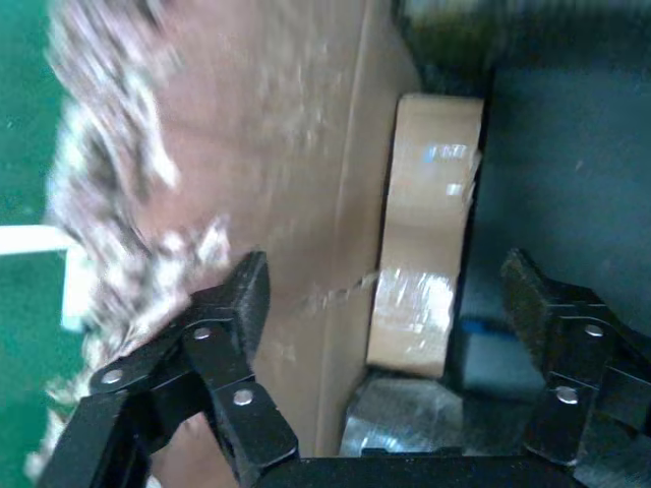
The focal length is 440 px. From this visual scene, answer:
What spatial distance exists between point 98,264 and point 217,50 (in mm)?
63

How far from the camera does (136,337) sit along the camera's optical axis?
10.9cm

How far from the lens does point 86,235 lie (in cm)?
10.1

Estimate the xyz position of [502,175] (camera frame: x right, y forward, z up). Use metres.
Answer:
(0.112, 0.272, 0.043)

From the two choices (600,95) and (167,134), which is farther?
(600,95)

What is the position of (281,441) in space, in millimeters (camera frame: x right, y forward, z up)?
(-8, 79, -35)

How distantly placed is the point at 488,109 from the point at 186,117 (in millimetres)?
216

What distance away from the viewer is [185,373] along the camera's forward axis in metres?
0.10

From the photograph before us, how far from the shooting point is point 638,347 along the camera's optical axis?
101 mm

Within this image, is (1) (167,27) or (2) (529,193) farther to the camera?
(2) (529,193)

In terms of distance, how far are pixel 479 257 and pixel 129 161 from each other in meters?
0.23

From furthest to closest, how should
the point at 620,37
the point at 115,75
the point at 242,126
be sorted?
1. the point at 620,37
2. the point at 242,126
3. the point at 115,75

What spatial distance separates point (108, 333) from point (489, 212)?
23.5 cm

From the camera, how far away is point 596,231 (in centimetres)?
25.6

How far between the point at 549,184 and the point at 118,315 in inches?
9.77

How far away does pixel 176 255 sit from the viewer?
0.12 meters

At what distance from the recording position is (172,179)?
113 mm

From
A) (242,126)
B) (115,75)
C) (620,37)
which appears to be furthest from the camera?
(620,37)

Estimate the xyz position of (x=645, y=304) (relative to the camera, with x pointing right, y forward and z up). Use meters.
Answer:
(0.194, 0.252, -0.037)

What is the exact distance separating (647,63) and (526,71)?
64 mm

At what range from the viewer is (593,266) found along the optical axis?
0.26m

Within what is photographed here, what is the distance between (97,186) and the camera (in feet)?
0.33

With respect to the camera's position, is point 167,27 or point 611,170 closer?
point 167,27
